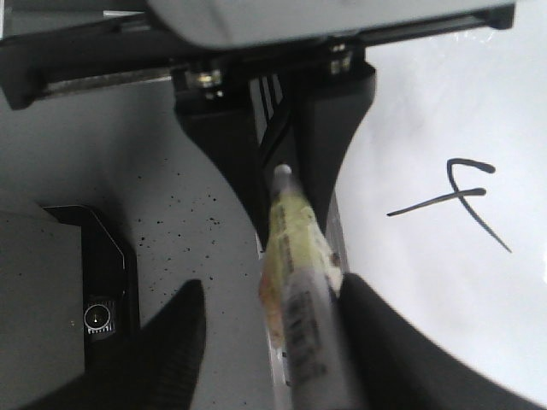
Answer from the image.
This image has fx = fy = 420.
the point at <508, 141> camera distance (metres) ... 0.231
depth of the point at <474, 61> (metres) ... 0.250
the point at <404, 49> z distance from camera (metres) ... 0.280
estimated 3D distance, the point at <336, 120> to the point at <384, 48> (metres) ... 0.183
